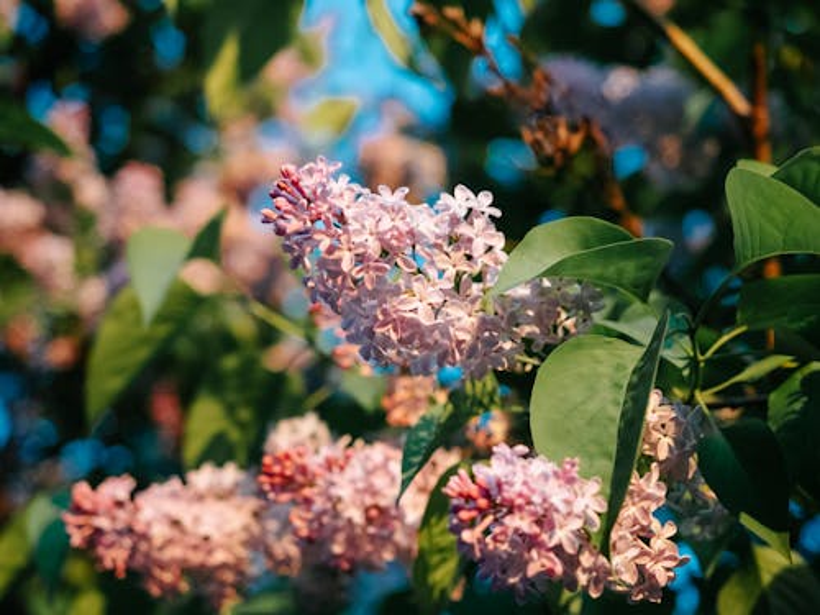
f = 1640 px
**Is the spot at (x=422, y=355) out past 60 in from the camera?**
no

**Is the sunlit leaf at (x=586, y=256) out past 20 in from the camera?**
yes

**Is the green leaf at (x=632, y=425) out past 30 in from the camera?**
no

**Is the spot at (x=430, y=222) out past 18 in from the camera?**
yes

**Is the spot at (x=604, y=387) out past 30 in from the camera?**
no

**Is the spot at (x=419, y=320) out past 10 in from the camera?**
yes

